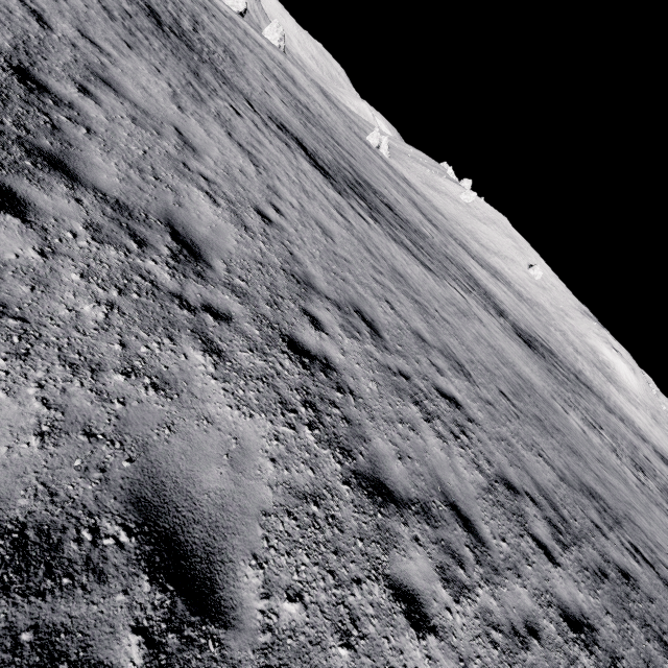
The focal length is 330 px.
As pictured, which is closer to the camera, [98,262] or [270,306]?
[98,262]

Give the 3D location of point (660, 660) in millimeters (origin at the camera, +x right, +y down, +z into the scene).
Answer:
(5909, 5909, 6051)

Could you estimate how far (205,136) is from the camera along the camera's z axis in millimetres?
8664

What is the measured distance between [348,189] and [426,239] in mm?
11403

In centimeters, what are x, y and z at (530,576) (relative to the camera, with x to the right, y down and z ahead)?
(302, 372, 512)

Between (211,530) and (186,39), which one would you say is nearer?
(211,530)

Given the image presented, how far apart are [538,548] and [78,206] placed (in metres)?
8.67

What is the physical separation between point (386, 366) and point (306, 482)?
3548 millimetres

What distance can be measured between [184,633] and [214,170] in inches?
314

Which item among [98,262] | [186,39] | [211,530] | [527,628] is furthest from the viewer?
[186,39]

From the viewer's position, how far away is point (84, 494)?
2.26m

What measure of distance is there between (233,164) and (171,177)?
3.10 meters

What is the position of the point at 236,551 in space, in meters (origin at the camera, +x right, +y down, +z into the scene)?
(-0.77, 1.73, 2.65)

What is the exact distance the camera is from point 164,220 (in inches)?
196

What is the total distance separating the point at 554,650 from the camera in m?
4.36

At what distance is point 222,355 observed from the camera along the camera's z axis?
3957 mm

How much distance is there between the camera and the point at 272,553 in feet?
9.27

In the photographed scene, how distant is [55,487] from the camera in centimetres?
219

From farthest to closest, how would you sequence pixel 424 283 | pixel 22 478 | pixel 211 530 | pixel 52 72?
1. pixel 424 283
2. pixel 52 72
3. pixel 211 530
4. pixel 22 478

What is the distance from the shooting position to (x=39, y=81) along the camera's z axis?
519 cm

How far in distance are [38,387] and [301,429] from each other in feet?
8.10

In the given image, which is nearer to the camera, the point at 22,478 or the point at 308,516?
the point at 22,478

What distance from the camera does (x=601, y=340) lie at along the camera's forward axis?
68562mm
